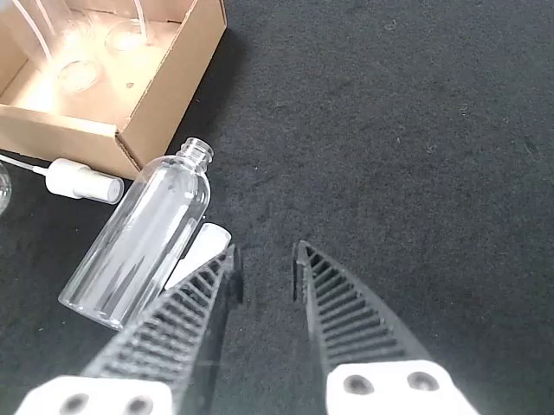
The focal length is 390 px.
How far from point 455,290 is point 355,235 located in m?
0.054

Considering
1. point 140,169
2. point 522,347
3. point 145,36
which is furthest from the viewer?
point 145,36

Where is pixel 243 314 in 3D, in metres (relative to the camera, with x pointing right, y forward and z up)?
(-0.014, 0.197, -0.056)

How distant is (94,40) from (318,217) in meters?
0.207

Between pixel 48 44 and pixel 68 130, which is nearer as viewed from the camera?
pixel 68 130

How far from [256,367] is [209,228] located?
0.234ft

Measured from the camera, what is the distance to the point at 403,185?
219mm

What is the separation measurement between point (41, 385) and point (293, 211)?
0.152 meters

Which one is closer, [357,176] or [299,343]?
[299,343]

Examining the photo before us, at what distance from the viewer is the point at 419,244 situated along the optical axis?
20.3cm

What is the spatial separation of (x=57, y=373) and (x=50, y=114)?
0.422ft

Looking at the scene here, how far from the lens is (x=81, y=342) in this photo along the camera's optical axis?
0.199 metres

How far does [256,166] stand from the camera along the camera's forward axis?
0.234 meters

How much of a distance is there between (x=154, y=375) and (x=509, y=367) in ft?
0.534

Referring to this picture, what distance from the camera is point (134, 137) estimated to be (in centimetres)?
19.9

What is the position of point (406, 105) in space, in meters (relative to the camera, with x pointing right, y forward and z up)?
(0.083, 0.242, 0.059)

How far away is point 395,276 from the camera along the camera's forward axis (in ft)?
0.647

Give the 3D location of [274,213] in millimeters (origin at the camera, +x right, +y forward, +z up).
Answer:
(2, 219, -6)

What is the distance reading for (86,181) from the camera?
22.6cm

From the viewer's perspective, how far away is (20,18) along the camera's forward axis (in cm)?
26.5

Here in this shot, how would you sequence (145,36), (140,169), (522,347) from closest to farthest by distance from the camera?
(522,347)
(140,169)
(145,36)

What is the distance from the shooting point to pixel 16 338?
0.203 metres

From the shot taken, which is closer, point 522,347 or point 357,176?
point 522,347
